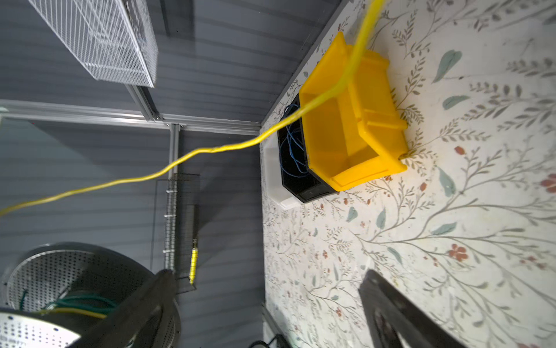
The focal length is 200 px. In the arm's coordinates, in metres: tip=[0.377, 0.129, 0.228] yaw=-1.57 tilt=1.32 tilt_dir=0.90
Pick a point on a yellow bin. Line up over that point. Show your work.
Yellow bin: at (346, 120)
Spot straight below the gripper: (512, 249)
Error right in the image ≈ -0.169 m
Error up in the image ≈ 0.175 m
Image right, in the arm's axes = (cos(yaw), sin(yaw)) = (cos(-1.57), sin(-1.57)) = (0.001, -1.000)
Image up, in the arm's axes = (-sin(yaw), cos(yaw)) = (1.000, 0.001)
Move = error right × image right + error up × image up = -0.169 × (0.001, -1.000) + 0.175 × (1.000, 0.001) = (0.175, 0.169) m
Target = tip + move = (0.377, 0.129) + (0.175, 0.169) = (0.552, 0.298) m
Length of the move = √(0.175² + 0.169²) = 0.243 m
Lined up before the move (within 0.02 m)? 0.243 ≥ 0.02, so no
